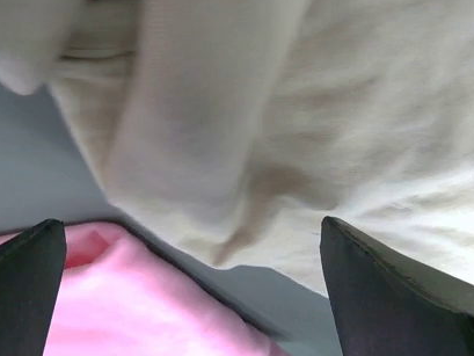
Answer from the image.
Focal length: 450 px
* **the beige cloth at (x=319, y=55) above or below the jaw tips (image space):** above
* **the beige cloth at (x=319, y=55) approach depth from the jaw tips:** 0.4 inches
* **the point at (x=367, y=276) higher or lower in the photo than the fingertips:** lower
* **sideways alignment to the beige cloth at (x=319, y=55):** 1.2 inches right
